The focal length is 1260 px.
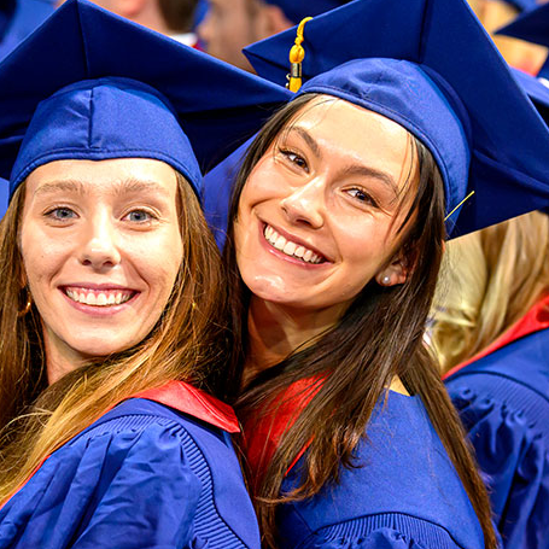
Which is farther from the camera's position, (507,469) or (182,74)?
(507,469)

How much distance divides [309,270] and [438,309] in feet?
2.06

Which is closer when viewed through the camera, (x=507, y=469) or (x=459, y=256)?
(x=507, y=469)

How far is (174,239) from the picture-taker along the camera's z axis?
65.6 inches

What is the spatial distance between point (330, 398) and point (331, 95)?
1.41 ft

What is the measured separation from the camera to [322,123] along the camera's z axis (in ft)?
5.85

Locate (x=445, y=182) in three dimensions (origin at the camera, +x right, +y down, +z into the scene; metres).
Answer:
(0.24, -0.13, 1.82)

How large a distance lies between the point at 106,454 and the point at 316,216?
0.51 metres

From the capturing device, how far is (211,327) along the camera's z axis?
174cm

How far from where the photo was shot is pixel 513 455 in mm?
2102

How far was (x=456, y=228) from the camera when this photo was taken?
2.01 metres

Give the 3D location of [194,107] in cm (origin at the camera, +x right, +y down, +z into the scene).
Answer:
(-11, -24, 179)

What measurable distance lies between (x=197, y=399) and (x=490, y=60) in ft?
2.14

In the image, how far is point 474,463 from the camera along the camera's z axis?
189 centimetres

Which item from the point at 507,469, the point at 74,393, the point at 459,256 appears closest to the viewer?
the point at 74,393

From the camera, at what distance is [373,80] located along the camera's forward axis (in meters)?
1.80

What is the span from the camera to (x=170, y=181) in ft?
5.48

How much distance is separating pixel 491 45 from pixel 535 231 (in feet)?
2.30

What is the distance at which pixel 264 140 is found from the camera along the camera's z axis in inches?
74.2

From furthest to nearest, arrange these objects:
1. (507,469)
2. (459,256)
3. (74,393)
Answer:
(459,256), (507,469), (74,393)

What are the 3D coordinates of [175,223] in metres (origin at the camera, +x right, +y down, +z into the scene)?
(-0.13, -0.07, 1.67)

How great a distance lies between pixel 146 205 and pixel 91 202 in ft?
0.24
